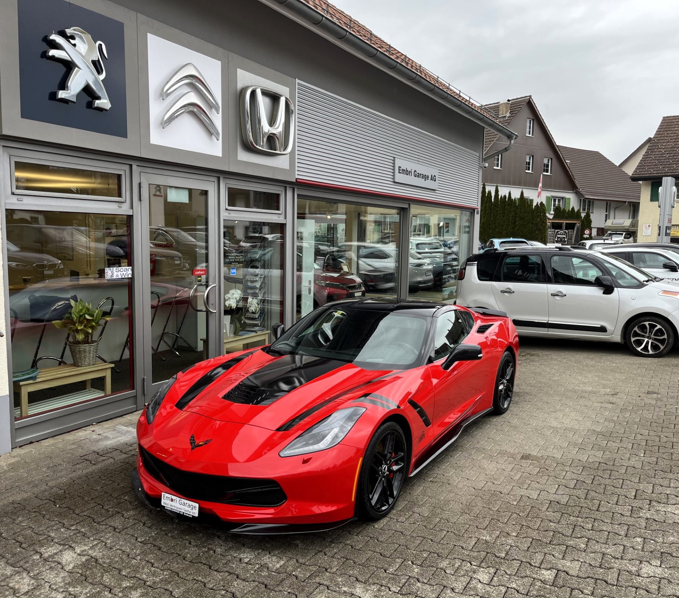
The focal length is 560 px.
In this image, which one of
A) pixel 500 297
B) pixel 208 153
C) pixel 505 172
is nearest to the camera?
pixel 208 153

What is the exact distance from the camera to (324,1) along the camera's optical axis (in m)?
8.62

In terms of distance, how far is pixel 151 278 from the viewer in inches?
243

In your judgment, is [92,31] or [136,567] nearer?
[136,567]

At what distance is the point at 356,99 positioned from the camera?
952 cm

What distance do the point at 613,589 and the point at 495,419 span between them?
291 centimetres

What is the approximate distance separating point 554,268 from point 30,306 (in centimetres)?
797

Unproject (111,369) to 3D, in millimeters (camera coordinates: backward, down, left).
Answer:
(-5844, 736, 2381)

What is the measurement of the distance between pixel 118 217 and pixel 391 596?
4.53 meters

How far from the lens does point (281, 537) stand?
3.43 m

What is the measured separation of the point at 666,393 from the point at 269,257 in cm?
545

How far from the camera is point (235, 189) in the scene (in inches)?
284

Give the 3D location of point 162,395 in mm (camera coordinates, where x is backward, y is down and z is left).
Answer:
(-4121, 715, 1305)

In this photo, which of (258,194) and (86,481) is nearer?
(86,481)

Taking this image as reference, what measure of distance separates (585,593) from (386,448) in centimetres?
136

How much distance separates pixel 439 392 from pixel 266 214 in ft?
14.2

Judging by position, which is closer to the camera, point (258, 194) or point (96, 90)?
point (96, 90)

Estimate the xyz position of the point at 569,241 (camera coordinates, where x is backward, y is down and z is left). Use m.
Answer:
(-33.41, -3.44, -13.73)

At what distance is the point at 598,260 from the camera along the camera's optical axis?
369 inches

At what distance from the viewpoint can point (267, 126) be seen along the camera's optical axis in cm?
734

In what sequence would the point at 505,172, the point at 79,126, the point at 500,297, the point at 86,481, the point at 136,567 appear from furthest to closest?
the point at 505,172
the point at 500,297
the point at 79,126
the point at 86,481
the point at 136,567

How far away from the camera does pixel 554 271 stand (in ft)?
31.6

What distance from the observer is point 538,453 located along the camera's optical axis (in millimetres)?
4844
